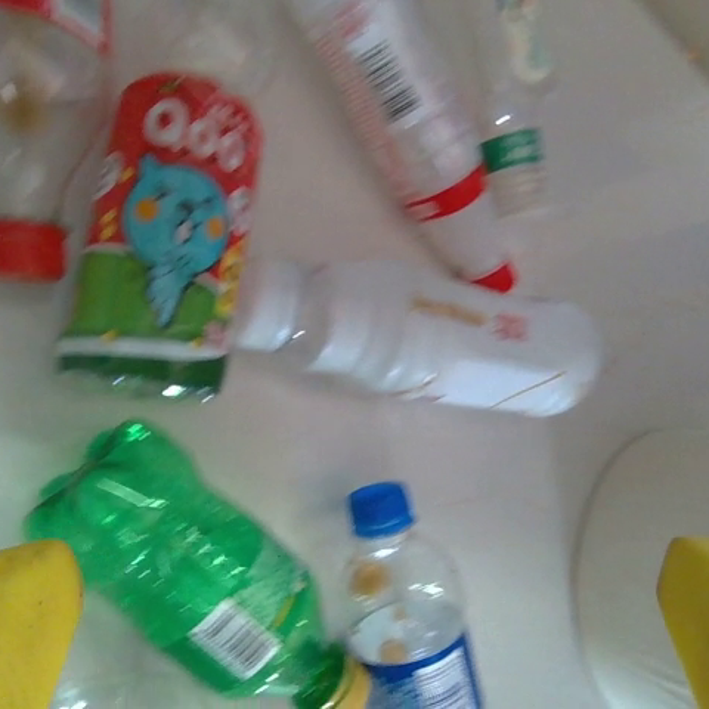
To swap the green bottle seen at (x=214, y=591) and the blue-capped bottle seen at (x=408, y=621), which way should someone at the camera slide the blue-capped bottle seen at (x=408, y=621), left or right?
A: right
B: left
B
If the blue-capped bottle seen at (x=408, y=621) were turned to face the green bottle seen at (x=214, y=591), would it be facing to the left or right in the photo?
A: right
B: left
B
